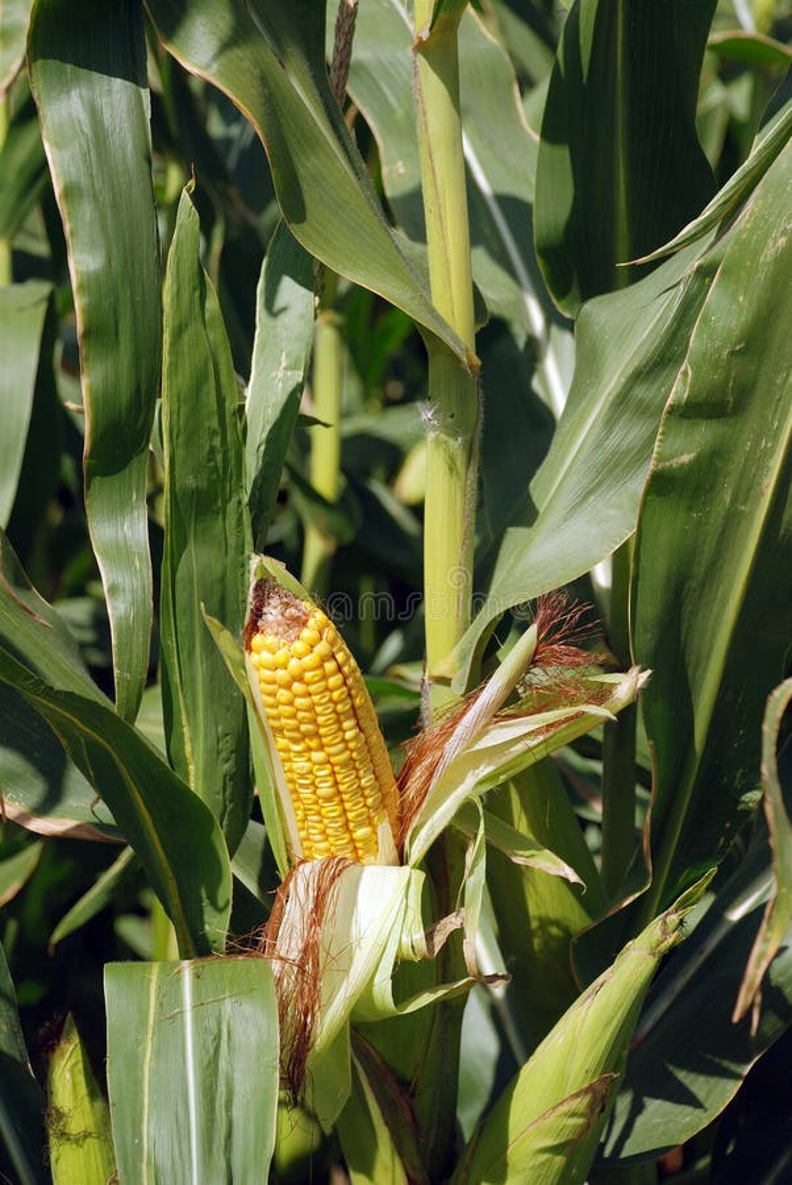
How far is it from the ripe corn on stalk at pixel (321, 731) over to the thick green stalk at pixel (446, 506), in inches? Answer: 4.6 inches
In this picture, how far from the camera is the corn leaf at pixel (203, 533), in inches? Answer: 26.8 inches
